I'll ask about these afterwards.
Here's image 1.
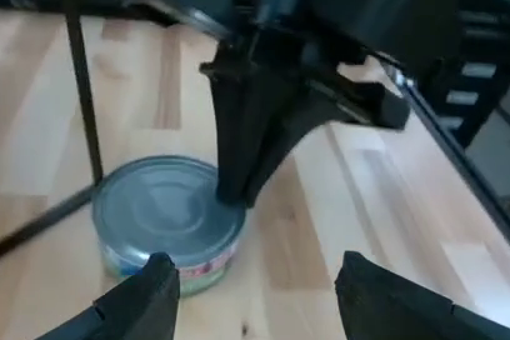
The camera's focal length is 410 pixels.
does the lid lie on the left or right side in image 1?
Left
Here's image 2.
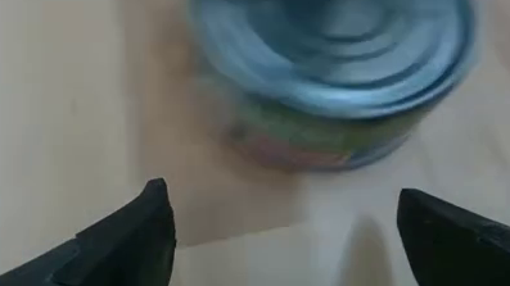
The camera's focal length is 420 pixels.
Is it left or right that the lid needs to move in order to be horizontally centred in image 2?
Left
